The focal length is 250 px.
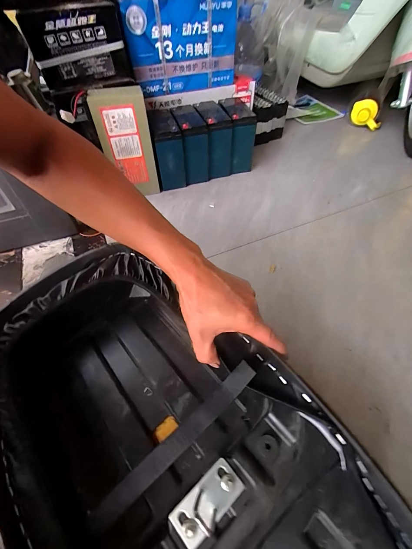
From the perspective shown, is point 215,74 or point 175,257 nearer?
point 175,257

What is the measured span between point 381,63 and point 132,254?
1.216m

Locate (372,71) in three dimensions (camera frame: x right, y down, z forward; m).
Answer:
(0.651, -0.797, 0.991)

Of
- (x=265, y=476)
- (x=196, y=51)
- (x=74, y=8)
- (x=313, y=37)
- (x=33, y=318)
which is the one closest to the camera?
(x=265, y=476)

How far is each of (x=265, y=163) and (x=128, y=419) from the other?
906 millimetres

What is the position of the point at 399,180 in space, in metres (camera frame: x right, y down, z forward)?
(0.632, -0.307, 0.826)

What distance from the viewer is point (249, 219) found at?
2.280 ft

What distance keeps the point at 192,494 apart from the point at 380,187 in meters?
0.912

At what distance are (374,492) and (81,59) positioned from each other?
919 millimetres

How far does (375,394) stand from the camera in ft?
1.365

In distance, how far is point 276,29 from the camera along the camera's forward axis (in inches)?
42.51

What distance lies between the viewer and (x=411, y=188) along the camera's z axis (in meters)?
0.815

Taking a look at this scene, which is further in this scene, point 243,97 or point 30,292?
point 243,97

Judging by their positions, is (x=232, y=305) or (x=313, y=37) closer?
(x=232, y=305)

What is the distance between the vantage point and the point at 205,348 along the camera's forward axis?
27.3 cm

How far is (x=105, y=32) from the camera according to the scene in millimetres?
602

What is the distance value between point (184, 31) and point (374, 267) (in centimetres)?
80.7

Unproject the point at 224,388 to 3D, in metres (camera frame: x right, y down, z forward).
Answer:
(0.021, 0.125, 0.278)

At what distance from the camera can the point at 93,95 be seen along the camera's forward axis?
23.19 inches

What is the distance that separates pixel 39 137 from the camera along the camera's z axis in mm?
242

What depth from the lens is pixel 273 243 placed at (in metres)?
0.641

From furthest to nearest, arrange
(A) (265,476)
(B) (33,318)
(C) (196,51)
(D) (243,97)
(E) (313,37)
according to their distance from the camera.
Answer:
1. (E) (313,37)
2. (D) (243,97)
3. (C) (196,51)
4. (B) (33,318)
5. (A) (265,476)

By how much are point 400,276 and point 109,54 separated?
87.5 centimetres
